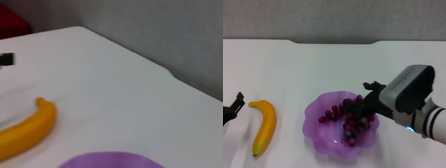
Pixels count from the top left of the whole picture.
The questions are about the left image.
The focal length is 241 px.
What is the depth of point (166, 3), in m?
0.647
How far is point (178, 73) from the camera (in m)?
0.689
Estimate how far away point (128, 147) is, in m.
0.412
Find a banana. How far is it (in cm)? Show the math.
Pixel: (28, 129)
Endpoints: (18, 123), (37, 143)
Span in pixels = sqrt((37 - 18)^2 + (143 - 123)^2) = 28 px
Real span ≈ 4.4 cm
Distance = focal length * real span / span in pixels = 241 * 4.4 / 28 = 37.9 cm
